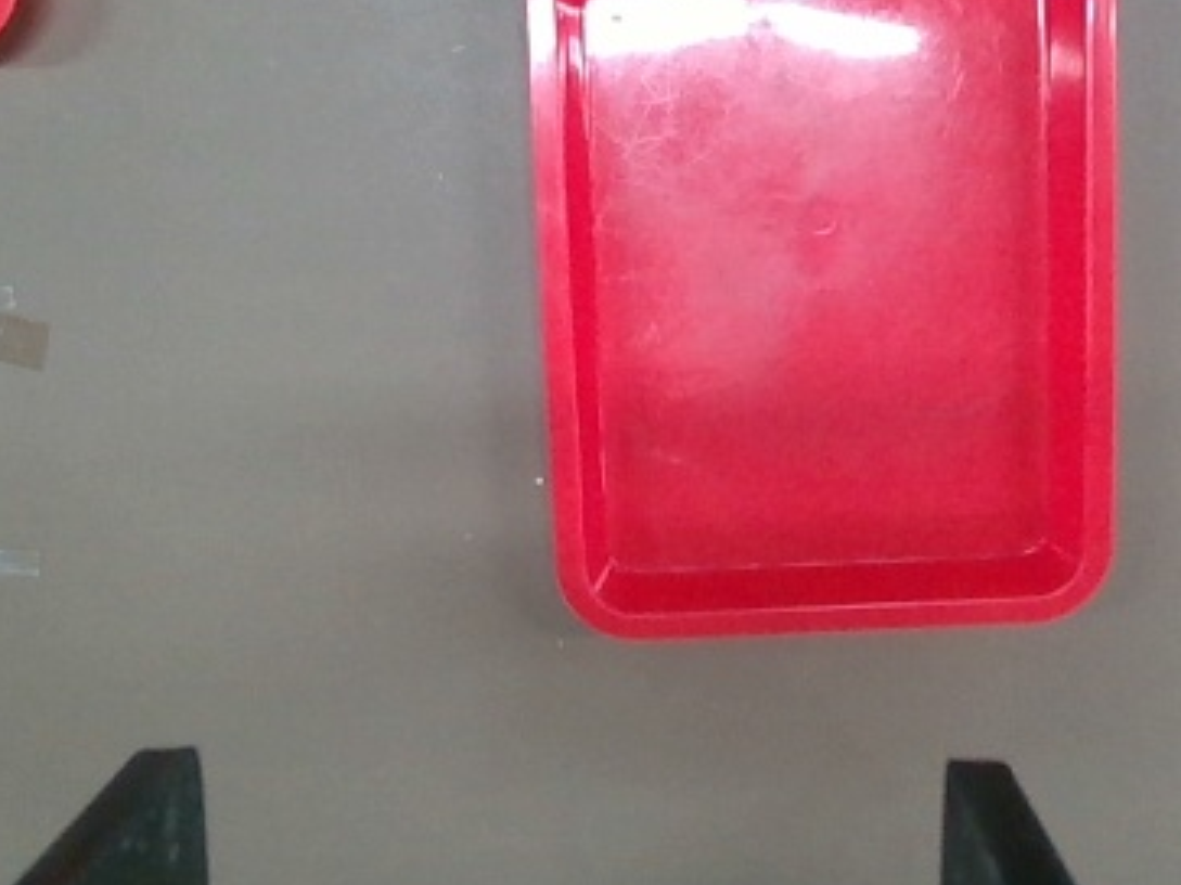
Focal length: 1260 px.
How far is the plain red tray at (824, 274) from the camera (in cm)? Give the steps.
Real span: about 26.7 cm
Edge pixels: (540, 284), (1119, 258)
Span in the image = sqrt((1119 - 540)^2 + (284 - 258)^2) = 580 px
Distance from the camera = focal length * real span / span in the image = 1260 * 26.7 / 580 = 58.0 cm
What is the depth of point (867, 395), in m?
0.614
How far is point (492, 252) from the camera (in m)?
0.605
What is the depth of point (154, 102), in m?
0.595
